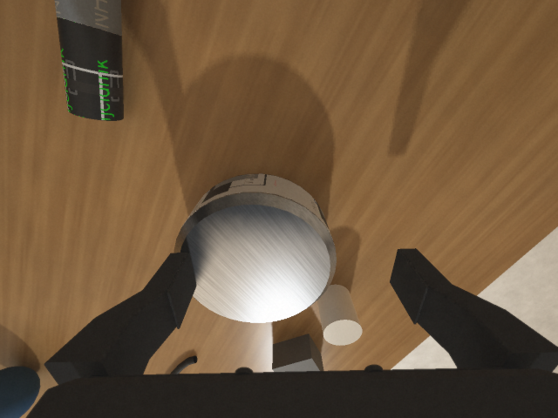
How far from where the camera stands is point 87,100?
0.103 m

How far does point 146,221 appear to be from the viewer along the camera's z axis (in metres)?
0.153

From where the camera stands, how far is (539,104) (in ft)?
0.405

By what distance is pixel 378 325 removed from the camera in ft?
0.647

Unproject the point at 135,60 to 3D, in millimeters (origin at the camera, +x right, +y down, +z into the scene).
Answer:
(-66, -69, 114)

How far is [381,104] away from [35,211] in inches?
8.18

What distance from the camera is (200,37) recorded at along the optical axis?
0.110 meters

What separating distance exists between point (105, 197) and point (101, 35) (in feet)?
0.279

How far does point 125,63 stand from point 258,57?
6.2 cm

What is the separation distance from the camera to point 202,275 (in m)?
0.127

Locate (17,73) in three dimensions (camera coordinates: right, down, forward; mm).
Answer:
(-124, -64, 116)

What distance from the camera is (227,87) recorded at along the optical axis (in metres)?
0.119

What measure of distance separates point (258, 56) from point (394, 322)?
208 millimetres

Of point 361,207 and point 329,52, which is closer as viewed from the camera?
point 329,52

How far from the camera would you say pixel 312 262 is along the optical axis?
12.4 centimetres

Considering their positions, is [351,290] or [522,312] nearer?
[351,290]

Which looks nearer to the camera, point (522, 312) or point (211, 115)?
point (211, 115)
